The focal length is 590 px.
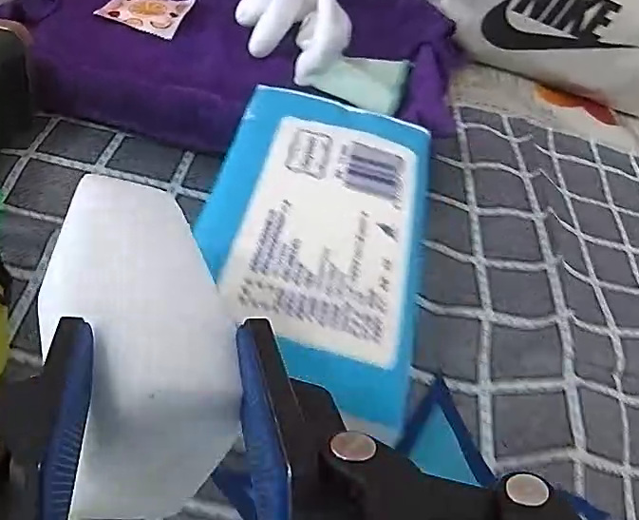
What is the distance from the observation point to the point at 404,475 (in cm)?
8.1

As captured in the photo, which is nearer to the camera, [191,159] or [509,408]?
[509,408]

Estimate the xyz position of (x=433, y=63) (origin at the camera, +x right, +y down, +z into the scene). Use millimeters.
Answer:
(83, -130, 381)

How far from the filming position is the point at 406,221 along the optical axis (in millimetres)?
235

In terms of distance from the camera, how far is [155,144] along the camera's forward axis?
31.7cm

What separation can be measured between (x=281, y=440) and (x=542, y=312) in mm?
236

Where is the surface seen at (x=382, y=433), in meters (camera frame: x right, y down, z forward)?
(0.022, 0.055, 0.181)

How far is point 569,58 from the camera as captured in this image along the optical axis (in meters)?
0.441

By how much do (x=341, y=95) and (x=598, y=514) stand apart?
11.17 inches

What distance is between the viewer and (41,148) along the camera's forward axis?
0.967 feet

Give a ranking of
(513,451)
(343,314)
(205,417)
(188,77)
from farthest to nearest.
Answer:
(188,77)
(513,451)
(343,314)
(205,417)

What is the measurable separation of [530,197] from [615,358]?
0.118m

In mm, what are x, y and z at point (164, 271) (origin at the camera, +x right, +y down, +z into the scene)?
(-34, 3, 126)

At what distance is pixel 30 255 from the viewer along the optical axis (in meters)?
0.248

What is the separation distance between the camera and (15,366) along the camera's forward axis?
21.5 cm

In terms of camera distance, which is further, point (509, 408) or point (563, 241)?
point (563, 241)

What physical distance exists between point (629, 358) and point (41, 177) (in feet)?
1.091

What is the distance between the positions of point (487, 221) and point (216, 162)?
0.161 meters

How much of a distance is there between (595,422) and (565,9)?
32.2 cm

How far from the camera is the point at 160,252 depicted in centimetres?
13.2

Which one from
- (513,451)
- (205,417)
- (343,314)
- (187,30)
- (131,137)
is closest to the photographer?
(205,417)

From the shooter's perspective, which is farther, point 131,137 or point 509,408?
point 131,137

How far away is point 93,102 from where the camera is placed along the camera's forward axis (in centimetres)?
30.2
